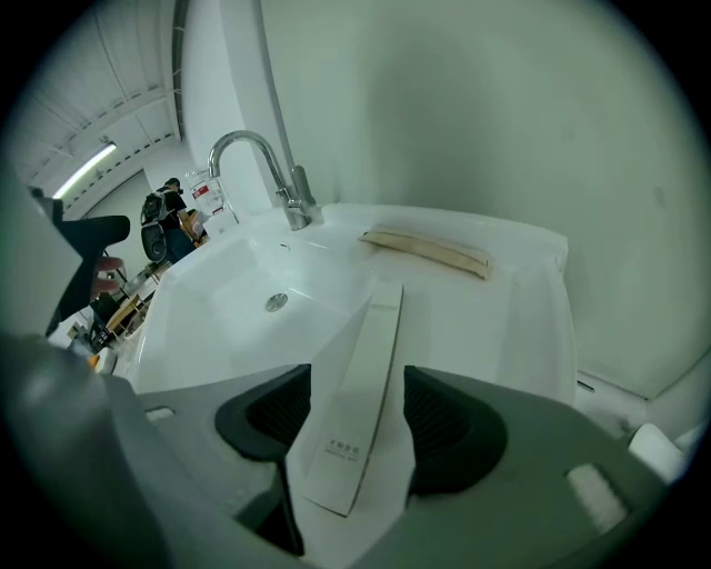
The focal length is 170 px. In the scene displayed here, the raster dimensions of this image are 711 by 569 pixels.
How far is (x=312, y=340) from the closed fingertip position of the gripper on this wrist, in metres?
0.23

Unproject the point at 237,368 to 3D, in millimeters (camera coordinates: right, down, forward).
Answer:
(-259, 184, 299)

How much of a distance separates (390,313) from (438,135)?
346 millimetres

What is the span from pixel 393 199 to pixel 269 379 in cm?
43.9

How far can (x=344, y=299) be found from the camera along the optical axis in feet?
1.03

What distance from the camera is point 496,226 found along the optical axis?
0.18 metres

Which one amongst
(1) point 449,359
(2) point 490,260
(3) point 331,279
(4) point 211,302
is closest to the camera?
(1) point 449,359

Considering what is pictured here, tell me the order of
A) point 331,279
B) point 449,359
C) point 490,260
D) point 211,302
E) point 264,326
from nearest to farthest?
point 449,359 → point 490,260 → point 331,279 → point 264,326 → point 211,302

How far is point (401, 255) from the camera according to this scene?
0.25 m

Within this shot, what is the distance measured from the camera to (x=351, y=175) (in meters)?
0.43

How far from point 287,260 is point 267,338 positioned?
20.0cm

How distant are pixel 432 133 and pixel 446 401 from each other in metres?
0.40

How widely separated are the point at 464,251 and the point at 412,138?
0.891 ft

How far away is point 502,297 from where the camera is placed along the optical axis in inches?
6.07

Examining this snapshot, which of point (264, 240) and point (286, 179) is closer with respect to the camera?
point (286, 179)

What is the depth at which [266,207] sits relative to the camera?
609mm

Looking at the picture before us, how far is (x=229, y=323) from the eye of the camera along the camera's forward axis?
1.298 feet

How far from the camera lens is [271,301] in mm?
434

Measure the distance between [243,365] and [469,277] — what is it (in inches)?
17.37

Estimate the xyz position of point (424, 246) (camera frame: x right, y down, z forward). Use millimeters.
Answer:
(96, -53, 225)

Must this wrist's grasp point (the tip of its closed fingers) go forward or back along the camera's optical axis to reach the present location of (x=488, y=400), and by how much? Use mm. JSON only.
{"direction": "back", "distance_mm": 61}

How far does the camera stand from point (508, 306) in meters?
0.14

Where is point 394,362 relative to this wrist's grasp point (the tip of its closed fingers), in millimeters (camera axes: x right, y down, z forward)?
(41, 18, 35)

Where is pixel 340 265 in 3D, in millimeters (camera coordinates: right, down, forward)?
(-27, -32, 283)

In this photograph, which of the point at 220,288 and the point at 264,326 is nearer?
the point at 264,326

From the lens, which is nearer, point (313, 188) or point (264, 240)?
point (264, 240)

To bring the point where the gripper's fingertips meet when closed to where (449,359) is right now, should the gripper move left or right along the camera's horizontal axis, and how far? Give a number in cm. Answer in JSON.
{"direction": "right", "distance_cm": 8.7}
